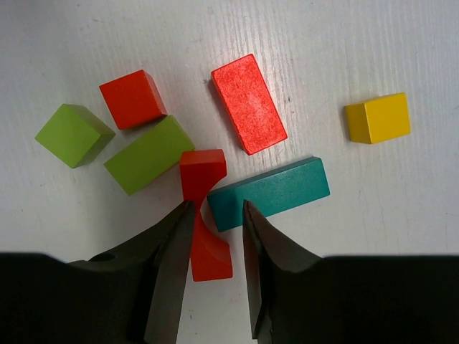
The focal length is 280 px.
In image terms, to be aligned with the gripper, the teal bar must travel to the left.
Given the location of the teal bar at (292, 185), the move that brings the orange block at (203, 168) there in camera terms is 0.052 m to the right, 0.010 m down and 0.034 m forward.
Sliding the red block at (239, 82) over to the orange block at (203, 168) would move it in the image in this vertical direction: down.
